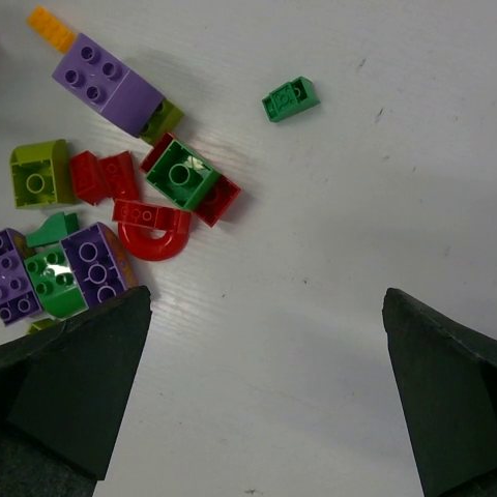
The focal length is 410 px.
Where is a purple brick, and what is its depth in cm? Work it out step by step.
Location: (88, 71)
Endpoints: (92, 106), (123, 64)
Span in pixels = √((123 - 92)² + (106 - 64)²) = 52 px
True span ≈ 3.0 cm
Distance from the camera = focal length × true span / span in pixels = 410 × 3.0 / 52 = 23.7 cm
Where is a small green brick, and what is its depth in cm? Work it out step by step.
Location: (295, 97)
Endpoints: (265, 109), (314, 88)
Span in pixels = √((314 - 265)² + (109 - 88)²) = 53 px
True span ≈ 3.5 cm
Distance from the camera = focal length × true span / span in pixels = 410 × 3.5 / 53 = 27.1 cm
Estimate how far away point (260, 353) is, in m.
0.286
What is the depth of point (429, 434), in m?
0.103
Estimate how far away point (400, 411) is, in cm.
27.8
